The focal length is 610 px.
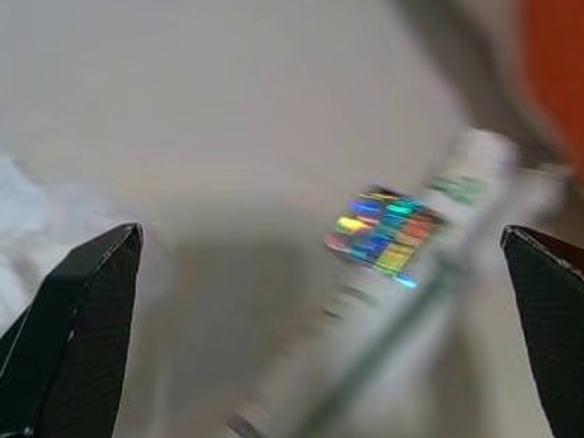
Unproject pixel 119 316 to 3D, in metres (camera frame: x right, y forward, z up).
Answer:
(-0.027, 0.099, -0.015)

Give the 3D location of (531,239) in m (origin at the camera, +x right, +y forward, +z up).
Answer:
(0.040, 0.104, -0.003)

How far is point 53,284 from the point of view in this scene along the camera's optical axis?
8.6 cm

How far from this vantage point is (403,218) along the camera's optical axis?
0.164 m

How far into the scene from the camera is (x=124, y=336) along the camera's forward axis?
0.100 metres

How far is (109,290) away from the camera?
0.094 m

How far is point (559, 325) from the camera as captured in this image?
0.094 metres

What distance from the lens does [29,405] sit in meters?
0.069

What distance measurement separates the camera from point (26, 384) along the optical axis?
72mm

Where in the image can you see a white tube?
[371,277]

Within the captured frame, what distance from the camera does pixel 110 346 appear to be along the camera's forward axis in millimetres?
91
